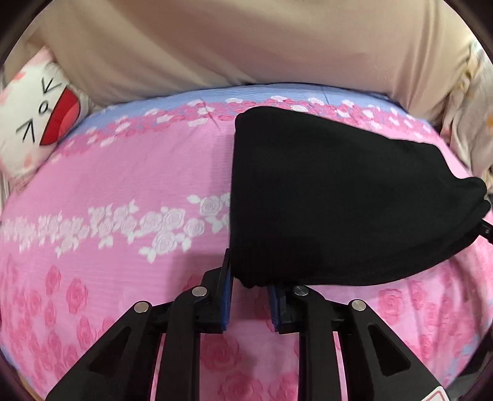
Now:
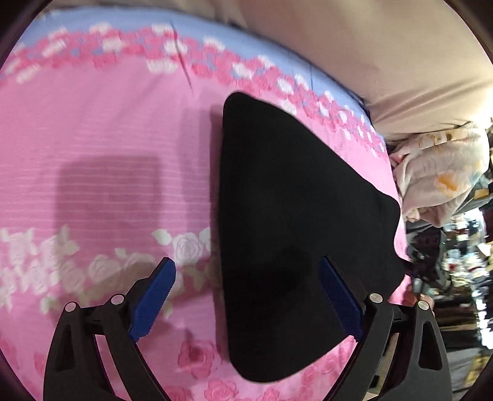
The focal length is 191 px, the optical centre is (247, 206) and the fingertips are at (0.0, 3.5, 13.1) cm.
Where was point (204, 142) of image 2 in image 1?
[228, 151]
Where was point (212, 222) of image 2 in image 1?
[231, 190]
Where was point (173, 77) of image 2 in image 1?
[205, 125]
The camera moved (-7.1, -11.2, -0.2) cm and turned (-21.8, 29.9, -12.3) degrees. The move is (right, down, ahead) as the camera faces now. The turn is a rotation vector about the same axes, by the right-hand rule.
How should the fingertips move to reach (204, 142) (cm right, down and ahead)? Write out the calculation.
Same point in image 1: (228, 151)
Lens distortion: small
With the camera's turn undone = (228, 151) rotated by (21.8, -29.9, 12.3) degrees = (119, 10)
Disparity in y = 10 - 142 = -132 px
Pixels from centre = 10 - 206 = -196 px
Depth = (focal length * move down - pixels from centre * move ahead) / disparity = (191 * (-11.2) - (-196) * (-0.2)) / (-132) = (-2139.2 - 39.2) / (-132) = -2178.4 / (-132) = 16.5 cm
Right of the camera ≈ -3.9 cm
Down from the camera ≈ -5.8 cm
Offset = (right, down, depth) - fingertips = (-3.9, -5.8, 16.5) - (0.0, 3.5, 13.1) = (-3.9, -9.3, 3.4) cm
Between the fingers? no
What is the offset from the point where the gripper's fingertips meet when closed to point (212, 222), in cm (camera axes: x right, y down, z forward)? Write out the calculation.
Same point in image 1: (231, 190)
Lens distortion: small
With the camera's turn undone = (231, 190) rotated by (21.8, -29.9, 12.3) degrees = (119, 78)
Disparity in y = 78 - 222 = -144 px
Pixels from centre = 78 - 206 = -128 px
Depth = (focal length * move down - pixels from centre * move ahead) / disparity = (191 * (-11.2) - (-128) * (-0.2)) / (-144) = (-2139.2 - 25.6) / (-144) = -2164.8 / (-144) = 15.0 cm
Right of the camera = (x - centre x) * depth / focal length = (212 - 247) * 15.0 / 191 = -2.7 cm
Down from the camera = (y - centre y) * depth / focal length = (222 - 206) * 15.0 / 191 = 1.3 cm
Offset = (right, down, depth) - fingertips = (-2.7, 1.3, 15.0) - (0.0, 3.5, 13.1) = (-2.7, -2.2, 1.9) cm
Between the fingers? no
